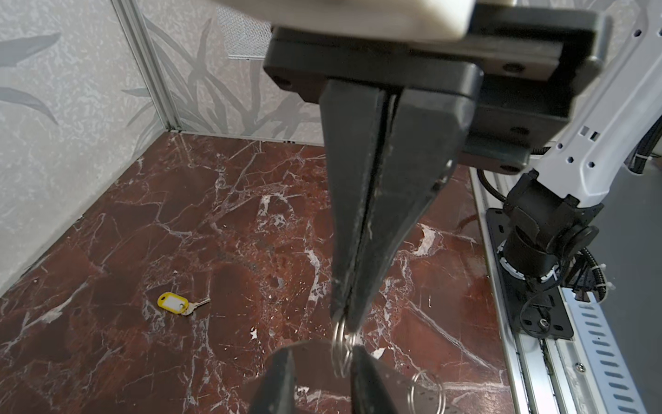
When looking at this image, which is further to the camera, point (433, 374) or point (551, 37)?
point (433, 374)

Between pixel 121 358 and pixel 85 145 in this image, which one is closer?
pixel 121 358

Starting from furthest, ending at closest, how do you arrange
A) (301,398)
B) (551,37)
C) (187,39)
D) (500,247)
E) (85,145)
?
(187,39)
(85,145)
(500,247)
(301,398)
(551,37)

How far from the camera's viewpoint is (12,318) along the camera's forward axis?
440 millimetres

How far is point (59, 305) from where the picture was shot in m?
0.452

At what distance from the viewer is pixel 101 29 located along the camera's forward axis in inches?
23.63

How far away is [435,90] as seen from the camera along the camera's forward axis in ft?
0.291

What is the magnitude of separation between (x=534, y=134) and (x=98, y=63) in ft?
2.544

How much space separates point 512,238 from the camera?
0.445 m

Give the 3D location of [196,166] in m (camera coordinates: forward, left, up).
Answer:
(0.660, 0.290, 0.082)

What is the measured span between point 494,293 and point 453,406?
0.161 meters

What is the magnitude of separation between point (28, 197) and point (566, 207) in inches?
31.11

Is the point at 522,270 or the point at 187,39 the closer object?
the point at 522,270

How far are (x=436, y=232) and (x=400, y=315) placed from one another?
0.513 feet

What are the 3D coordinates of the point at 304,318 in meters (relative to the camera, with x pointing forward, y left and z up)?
(0.435, 0.037, -0.139)

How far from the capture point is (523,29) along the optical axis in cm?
8.6

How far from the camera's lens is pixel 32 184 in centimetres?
52.1

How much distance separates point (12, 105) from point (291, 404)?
66.6 cm

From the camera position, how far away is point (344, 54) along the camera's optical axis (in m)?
0.097

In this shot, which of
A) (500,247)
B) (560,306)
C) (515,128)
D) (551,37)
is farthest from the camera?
(500,247)

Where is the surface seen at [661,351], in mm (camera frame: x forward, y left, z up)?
(399, -397, -160)

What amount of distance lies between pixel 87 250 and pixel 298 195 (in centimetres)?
36.5

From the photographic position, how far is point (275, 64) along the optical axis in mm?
105
